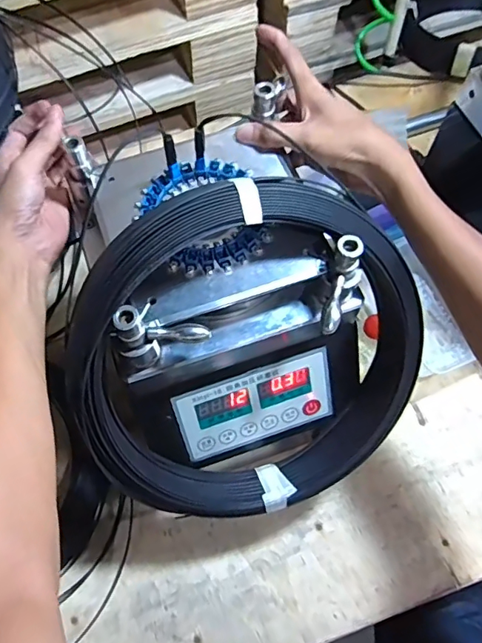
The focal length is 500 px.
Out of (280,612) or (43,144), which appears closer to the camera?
(43,144)

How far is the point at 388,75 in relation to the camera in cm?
86.3

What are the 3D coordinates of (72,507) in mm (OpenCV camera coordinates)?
(-196, 217, 554)

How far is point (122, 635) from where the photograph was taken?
0.509m

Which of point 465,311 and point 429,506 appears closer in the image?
point 465,311

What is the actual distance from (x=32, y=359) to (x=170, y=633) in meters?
0.351

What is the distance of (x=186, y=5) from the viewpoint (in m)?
0.792

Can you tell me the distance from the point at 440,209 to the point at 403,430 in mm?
308

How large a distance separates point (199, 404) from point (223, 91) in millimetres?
711

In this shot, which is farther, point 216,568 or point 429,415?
point 429,415

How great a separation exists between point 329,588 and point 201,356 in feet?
1.070

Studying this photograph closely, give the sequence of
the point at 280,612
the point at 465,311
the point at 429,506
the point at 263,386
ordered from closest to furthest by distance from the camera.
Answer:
the point at 465,311 → the point at 263,386 → the point at 280,612 → the point at 429,506

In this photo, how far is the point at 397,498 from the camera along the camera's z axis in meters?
0.589

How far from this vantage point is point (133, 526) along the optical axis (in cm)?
55.8

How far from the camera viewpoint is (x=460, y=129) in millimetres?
602

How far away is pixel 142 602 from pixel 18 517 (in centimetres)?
31.2

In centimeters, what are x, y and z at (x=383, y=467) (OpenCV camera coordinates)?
(17.1, 17.7, 60.3)

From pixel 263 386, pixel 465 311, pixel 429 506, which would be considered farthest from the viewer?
pixel 429 506

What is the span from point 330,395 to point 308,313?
113 mm

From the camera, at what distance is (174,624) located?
0.518 metres

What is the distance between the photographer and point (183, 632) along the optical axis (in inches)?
20.27

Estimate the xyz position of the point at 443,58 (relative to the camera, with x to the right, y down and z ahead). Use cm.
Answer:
(33.5, -43.7, 88.0)

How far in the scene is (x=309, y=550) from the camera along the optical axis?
55.7 centimetres
